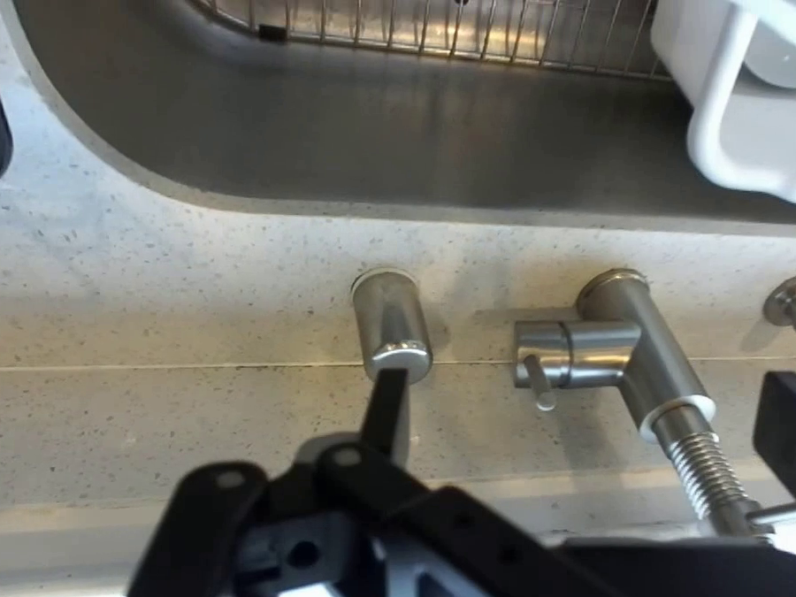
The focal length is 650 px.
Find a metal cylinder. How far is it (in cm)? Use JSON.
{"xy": [391, 322], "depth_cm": 39.6}
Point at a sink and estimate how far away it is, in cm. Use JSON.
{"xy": [419, 133], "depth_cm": 47.4}
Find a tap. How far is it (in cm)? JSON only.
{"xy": [656, 357], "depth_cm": 41.0}
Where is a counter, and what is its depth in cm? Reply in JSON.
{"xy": [154, 291], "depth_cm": 39.9}
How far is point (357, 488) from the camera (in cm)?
10.7
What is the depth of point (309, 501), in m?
0.11
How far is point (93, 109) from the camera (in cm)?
34.8
